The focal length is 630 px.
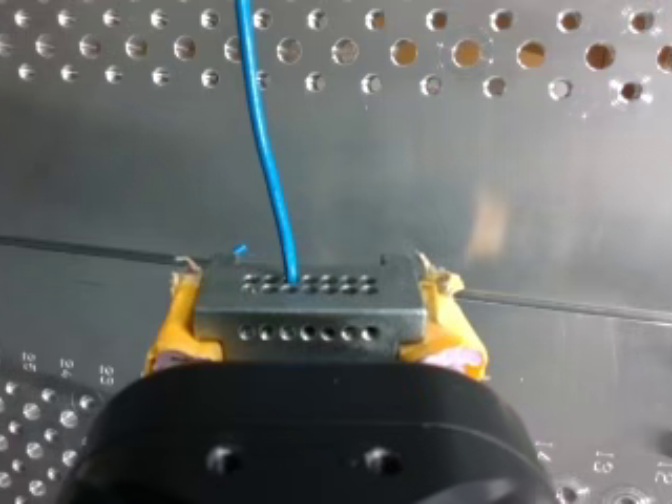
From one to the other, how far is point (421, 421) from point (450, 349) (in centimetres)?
3.8

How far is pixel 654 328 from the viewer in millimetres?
211

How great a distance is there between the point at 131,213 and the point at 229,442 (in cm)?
19.2

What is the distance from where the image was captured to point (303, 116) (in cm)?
22.4

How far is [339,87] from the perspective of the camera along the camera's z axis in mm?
219

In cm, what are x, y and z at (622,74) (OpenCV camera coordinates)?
(8.7, -5.4, 19.8)

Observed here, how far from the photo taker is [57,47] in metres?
0.242

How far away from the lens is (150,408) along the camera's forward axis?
0.080m

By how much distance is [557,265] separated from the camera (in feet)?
0.703

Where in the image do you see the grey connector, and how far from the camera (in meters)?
(305, 309), 0.114 meters

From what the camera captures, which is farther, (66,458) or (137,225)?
(66,458)

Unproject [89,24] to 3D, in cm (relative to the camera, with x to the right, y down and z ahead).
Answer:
(-9.4, -8.6, 23.6)

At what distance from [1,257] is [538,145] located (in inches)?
8.82

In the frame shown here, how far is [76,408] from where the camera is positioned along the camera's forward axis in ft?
0.910

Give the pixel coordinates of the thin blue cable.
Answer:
(263, 137)

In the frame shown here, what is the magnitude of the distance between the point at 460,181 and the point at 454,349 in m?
0.111

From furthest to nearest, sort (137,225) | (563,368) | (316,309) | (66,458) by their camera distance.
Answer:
(66,458), (137,225), (563,368), (316,309)

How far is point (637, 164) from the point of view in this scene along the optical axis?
0.663 ft

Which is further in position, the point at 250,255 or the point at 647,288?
the point at 250,255
